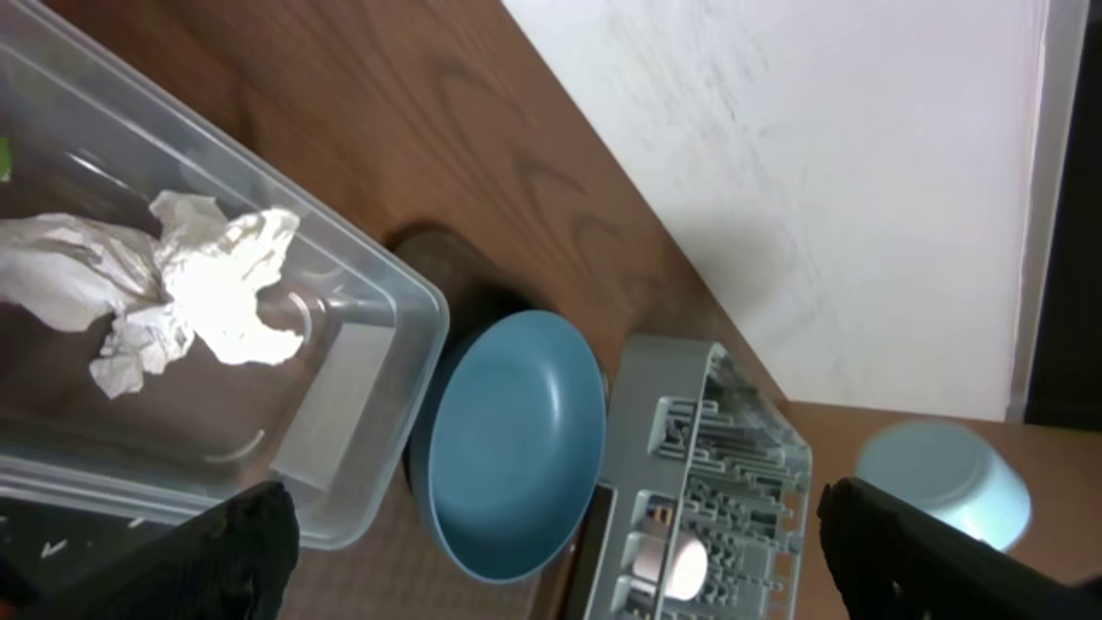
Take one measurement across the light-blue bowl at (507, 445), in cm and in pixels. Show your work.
Actual size ~ 19.9 cm
Opposite edges: (464, 569), (556, 315)
Size in pixels = sqrt((556 - 464)**2 + (569 - 315)**2) = 270 px
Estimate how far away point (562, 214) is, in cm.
53.7
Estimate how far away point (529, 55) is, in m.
0.50
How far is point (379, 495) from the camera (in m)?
0.26
